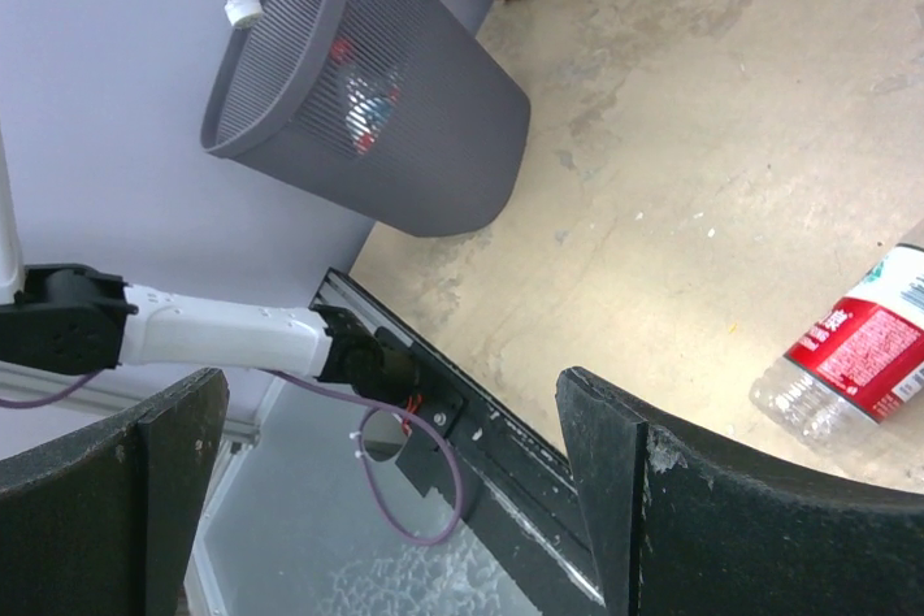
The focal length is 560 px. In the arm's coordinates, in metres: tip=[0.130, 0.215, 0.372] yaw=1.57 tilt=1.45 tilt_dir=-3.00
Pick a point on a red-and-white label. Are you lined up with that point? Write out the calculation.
Red-and-white label: pixel (866, 350)
Where the gripper would land if lowered vertically: (807, 516)
Gap right in the image ≈ 0.069 m
Gap up in the image ≈ 0.078 m
Image right, in the arm's axes = (cos(yaw), sin(yaw)) = (cos(1.57), sin(1.57)) = (0.001, 1.000)
Image up, in the arm's axes = (-sin(yaw), cos(yaw)) = (-1.000, 0.001)
Move = gap right · image right + gap up · image up = 0.069 · (0.001, 1.000) + 0.078 · (-1.000, 0.001) = (-0.078, 0.069) m
Target = tip + move = (0.130, 0.215) + (-0.078, 0.069) = (0.052, 0.284) m
Distance to move = √((-0.078)² + 0.069²) = 0.104 m
Lined up (within 0.02 m)? 0.104 ≥ 0.02, so no
